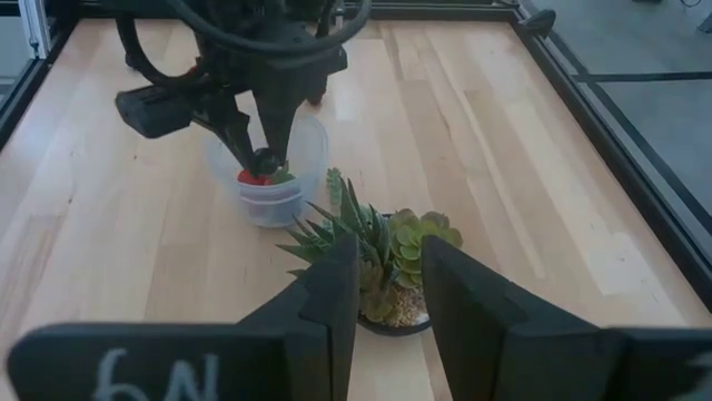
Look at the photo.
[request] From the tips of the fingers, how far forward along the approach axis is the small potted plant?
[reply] 15.6 centimeters
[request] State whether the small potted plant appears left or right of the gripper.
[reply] right
